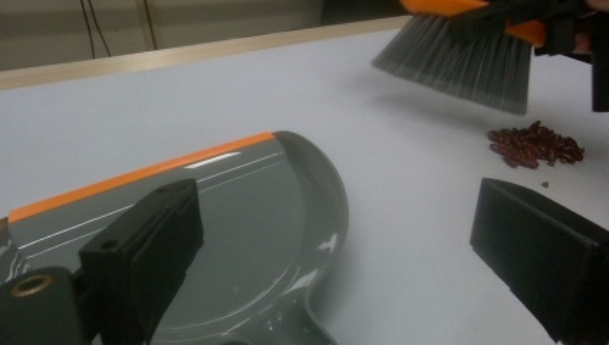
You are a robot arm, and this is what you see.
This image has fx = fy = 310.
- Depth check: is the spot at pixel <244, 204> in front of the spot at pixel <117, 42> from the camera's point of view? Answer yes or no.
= Yes
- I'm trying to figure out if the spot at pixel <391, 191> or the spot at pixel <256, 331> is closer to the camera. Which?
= spot at pixel <256, 331>
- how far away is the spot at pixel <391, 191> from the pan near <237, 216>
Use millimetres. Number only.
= 112
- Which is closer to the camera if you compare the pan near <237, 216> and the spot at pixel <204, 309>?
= spot at pixel <204, 309>
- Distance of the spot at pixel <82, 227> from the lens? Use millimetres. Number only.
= 174
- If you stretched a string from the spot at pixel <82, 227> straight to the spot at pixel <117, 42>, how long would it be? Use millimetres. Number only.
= 1292
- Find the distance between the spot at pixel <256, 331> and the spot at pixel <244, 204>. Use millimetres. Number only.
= 81
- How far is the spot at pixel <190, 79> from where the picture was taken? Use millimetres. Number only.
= 326
